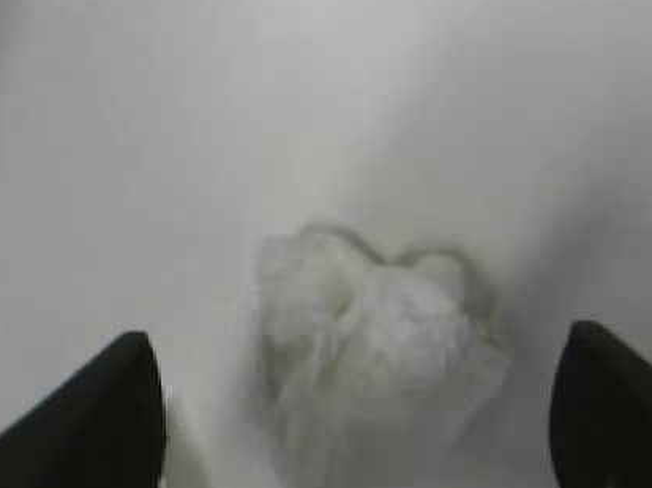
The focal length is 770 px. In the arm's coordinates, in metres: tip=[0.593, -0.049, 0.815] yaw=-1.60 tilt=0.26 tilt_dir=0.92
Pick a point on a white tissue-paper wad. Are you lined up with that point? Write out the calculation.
White tissue-paper wad: at (379, 362)
Where the gripper would land: (386, 326)
Offset right in the picture ≈ -0.001 m
Offset up in the picture ≈ -0.007 m
Picture right, in the arm's axes = (cos(yaw), sin(yaw)) = (cos(-1.60), sin(-1.60)) = (-0.029, -1.000)
Picture up, in the arm's axes = (-sin(yaw), cos(yaw)) = (1.000, -0.029)
Move = offset right × picture right + offset up × picture up = -0.001 × (-0.029, -1.000) + (-0.007) × (1.000, -0.029) = (-0.007, 0.001) m
Target = tip + move = (0.593, -0.049) + (-0.007, 0.001) = (0.586, -0.048) m
Distance to move = √((-0.007)² + 0.001²) = 0.007 m
Lined up (within 0.02 m)? 0.007 < 0.02, so yes
